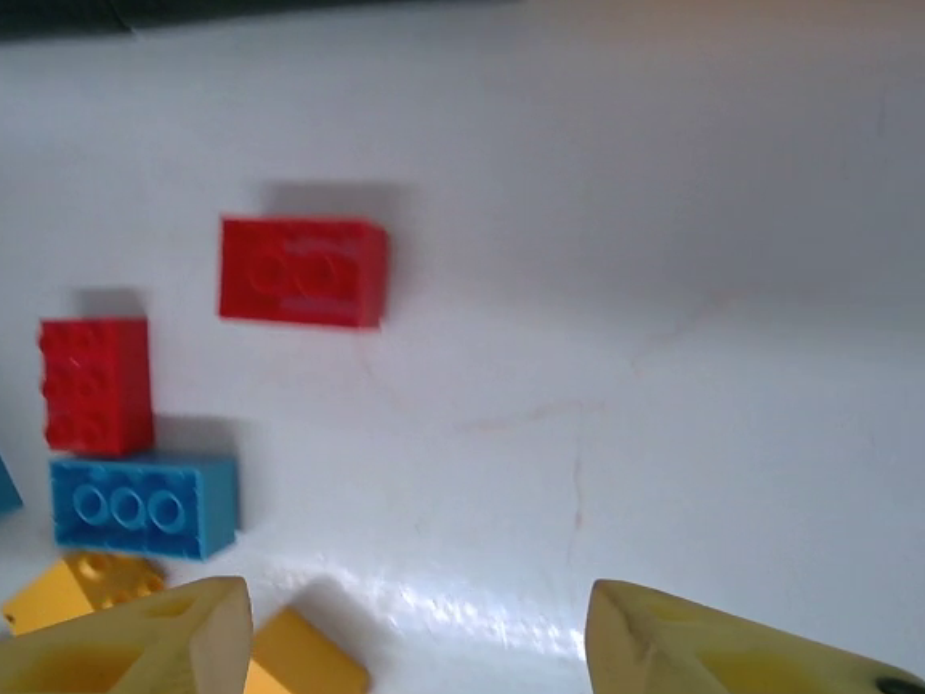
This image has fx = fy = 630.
If the yellow brick at (x=84, y=584) is tapped gently on its left side as the camera sees it, so it shifts a bit, are the red lego at (x=290, y=271) and the yellow brick at (x=84, y=584) further apart or closer together afterwards?
closer together

Which way, left or right, would the red lego at (x=290, y=271) travel in the picture if someone kicked it straight at the yellow brick at (x=84, y=584)?
left

